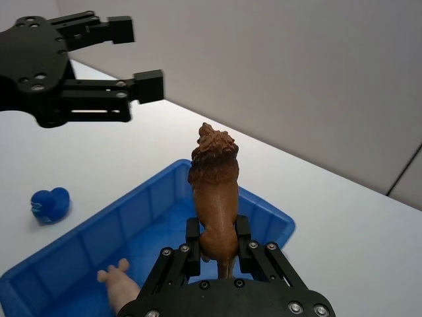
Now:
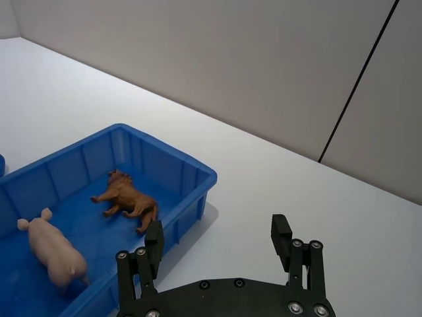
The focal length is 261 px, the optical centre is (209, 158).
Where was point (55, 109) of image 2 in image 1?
[109, 136]
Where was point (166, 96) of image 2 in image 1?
[216, 119]
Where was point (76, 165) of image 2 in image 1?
[143, 205]
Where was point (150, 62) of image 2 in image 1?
[201, 85]
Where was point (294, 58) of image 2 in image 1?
[367, 86]
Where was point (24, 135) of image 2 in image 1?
[84, 164]
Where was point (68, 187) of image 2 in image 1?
[134, 227]
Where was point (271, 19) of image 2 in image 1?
[343, 45]
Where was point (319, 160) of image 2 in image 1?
[387, 194]
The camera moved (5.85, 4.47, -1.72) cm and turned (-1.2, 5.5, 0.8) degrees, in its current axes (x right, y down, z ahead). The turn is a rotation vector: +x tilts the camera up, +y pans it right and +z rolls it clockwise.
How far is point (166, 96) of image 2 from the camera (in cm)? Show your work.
In image 1: (216, 119)
Lens distortion: small
With the camera's turn undone = (216, 119) rotated by (1.2, -5.5, -0.8) degrees = (190, 113)
Shift in x = 190 - 166 = 24 px
Pixels from centre = 190 - 209 = -19 px
Depth = (focal length × move right - pixels from centre × move ahead) / shift = (261 × 5.85 - (-19) × (-1.72)) / 24 = (1526.85 - 32.68) / 24 = 1494.17 / 24 = 62.3 cm
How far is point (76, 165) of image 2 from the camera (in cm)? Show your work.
In image 1: (143, 205)
Lens distortion: small
With the camera's turn undone = (143, 205) rotated by (1.2, -5.5, -0.8) degrees = (117, 202)
Shift in x = 117 - 76 = 41 px
Pixels from centre = 117 - 209 = -92 px
Depth = (focal length × move right - pixels from centre × move ahead) / shift = (261 × 5.85 - (-92) × (-1.72)) / 41 = (1526.85 - 158.24) / 41 = 1368.61 / 41 = 33.4 cm
